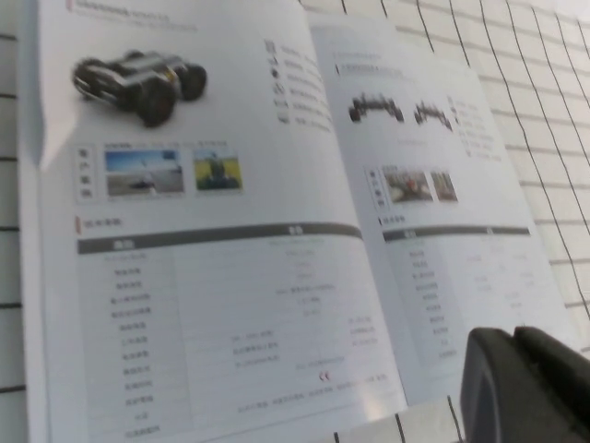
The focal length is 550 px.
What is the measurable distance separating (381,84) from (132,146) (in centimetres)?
23.2

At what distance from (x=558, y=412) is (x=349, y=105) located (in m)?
0.37

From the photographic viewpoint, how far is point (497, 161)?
1.685 feet

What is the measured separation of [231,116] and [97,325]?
0.15 metres

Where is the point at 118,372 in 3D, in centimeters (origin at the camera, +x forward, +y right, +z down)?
(26.8, -8.3, 6.9)

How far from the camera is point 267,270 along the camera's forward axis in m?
0.31

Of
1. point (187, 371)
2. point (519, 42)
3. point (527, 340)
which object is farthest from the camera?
point (519, 42)

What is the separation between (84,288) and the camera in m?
0.28

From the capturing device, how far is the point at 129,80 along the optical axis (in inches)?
12.78

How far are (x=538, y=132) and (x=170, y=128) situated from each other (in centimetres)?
41.6

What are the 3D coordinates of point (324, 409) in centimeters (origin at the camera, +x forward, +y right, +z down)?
(30.2, 1.8, 9.8)

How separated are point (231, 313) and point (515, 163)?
1.182ft

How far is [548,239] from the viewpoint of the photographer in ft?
1.69

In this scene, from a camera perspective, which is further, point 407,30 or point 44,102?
point 407,30

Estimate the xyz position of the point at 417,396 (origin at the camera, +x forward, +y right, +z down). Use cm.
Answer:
(35.6, 8.0, 10.7)

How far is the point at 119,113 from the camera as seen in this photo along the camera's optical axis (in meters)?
0.32

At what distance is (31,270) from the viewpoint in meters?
0.27

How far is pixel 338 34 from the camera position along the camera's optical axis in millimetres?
473

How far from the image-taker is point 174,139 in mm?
322

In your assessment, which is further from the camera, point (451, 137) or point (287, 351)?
point (451, 137)

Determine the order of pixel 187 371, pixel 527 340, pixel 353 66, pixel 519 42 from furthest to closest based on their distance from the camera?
1. pixel 519 42
2. pixel 353 66
3. pixel 187 371
4. pixel 527 340

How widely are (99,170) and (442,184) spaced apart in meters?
0.26

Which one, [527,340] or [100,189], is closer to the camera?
[527,340]
